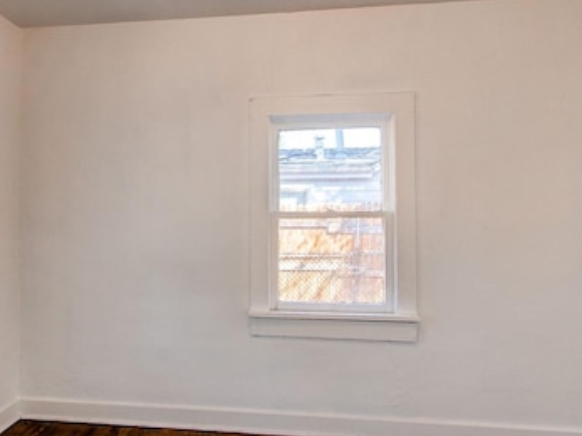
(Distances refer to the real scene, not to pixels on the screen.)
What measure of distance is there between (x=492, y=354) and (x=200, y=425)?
5.48ft

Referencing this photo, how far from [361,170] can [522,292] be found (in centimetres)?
106

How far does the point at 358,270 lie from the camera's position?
117 inches

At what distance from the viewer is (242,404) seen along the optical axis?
294cm

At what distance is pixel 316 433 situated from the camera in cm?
292

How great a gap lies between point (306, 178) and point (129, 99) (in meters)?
1.16

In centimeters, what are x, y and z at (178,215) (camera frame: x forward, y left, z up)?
(290, 68, 2)

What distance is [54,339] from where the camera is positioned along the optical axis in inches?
116

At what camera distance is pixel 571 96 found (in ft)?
9.29

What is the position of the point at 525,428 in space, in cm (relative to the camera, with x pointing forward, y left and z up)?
(291, -122, -111)

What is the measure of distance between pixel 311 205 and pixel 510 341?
1279mm

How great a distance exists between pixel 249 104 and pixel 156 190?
745 millimetres

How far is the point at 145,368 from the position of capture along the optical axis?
2940 millimetres

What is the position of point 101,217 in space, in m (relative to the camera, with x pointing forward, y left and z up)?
(2.91, 1.16, 0.00)

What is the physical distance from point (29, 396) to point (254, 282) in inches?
61.9

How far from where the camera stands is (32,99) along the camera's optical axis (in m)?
2.88

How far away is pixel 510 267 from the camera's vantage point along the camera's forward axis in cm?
288

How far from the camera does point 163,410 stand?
2.93 metres
